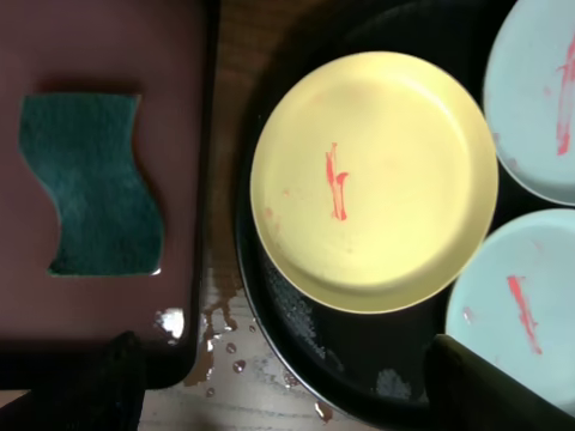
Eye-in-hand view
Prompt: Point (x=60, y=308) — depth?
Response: Approx. 26.9cm

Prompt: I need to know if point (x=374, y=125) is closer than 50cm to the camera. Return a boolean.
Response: True

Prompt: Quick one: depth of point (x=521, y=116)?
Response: Approx. 29.9cm

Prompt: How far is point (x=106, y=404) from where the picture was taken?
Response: Approx. 7.8cm

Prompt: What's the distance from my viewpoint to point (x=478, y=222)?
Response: Approx. 30.0cm

